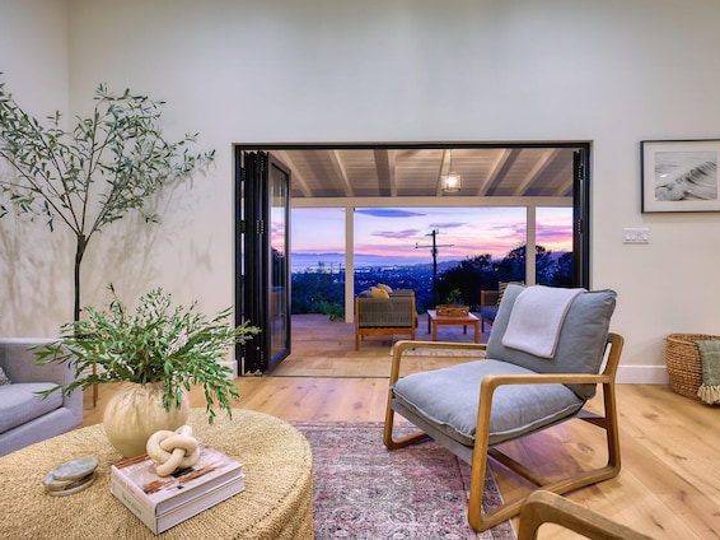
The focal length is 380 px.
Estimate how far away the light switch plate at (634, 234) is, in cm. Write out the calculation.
Endpoints: (621, 235), (648, 235)
Physical span ≈ 21.8 cm
Span in pixels = 648 - 621 = 27 px
Distance from the camera = focal length × physical span / span in pixels = 380 × 21.8 / 27 = 306.8 cm
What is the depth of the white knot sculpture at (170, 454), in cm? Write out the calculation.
Endpoints: (149, 458), (198, 440)
Physical span ≈ 13.1 cm
Span in pixels = √((198 - 149)² + (458 - 440)²) = 52 px
Distance from the camera = focal length × physical span / span in pixels = 380 × 13.1 / 52 = 95.7 cm
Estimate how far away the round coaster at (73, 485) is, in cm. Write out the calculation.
Endpoints: (46, 488), (94, 477)
Physical span ≈ 12.7 cm
Span in pixels = √((94 - 46)² + (488 - 477)²) = 49 px
Distance from the camera = focal length × physical span / span in pixels = 380 × 12.7 / 49 = 98.5 cm
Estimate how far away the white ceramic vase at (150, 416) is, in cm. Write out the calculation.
Endpoints: (102, 417), (188, 417)
Physical span ≈ 24.3 cm
Span in pixels = 188 - 102 = 86 px
Distance from the camera = focal length × physical span / span in pixels = 380 × 24.3 / 86 = 107.4 cm
